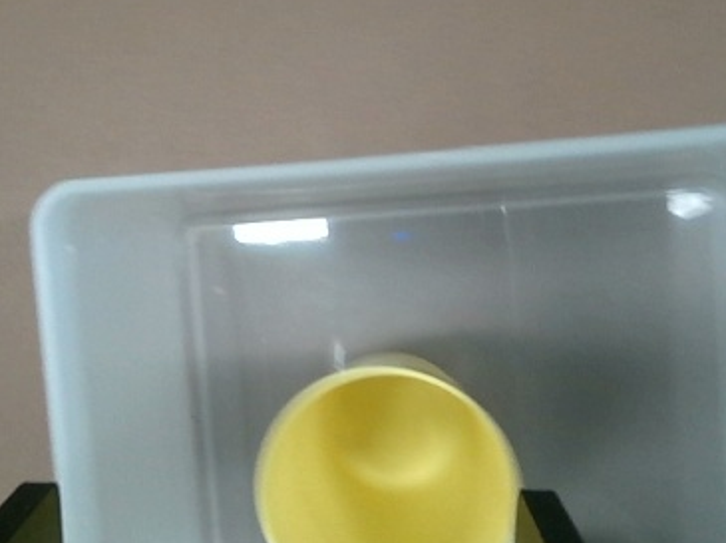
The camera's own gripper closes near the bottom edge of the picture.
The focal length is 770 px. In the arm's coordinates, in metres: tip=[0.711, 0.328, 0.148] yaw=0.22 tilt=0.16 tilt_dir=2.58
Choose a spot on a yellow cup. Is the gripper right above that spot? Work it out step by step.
Yellow cup: pixel (384, 472)
Spot straight below the gripper: (355, 408)
Offset right in the picture ≈ 0.011 m
Offset up in the picture ≈ -0.026 m
Picture right, in the arm's axes = (cos(yaw), sin(yaw)) = (cos(0.22), sin(0.22)) = (0.976, 0.218)
Picture up, in the arm's axes = (-sin(yaw), cos(yaw)) = (-0.218, 0.976)
Move = offset right · picture right + offset up · picture up = 0.011 · (0.976, 0.218) + (-0.026) · (-0.218, 0.976) = (0.016, -0.023) m
Goal = tip + move = (0.711, 0.328) + (0.016, -0.023) = (0.727, 0.305) m
Length of the move = √(0.016² + (-0.023)²) = 0.028 m
Lined up (within 0.02 m)? 0.028 ≥ 0.02, so no
